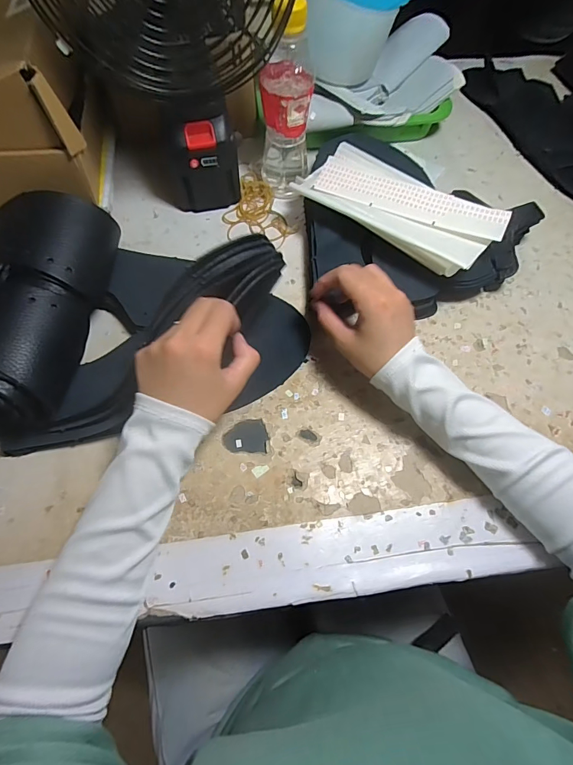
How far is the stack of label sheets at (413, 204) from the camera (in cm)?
42.4
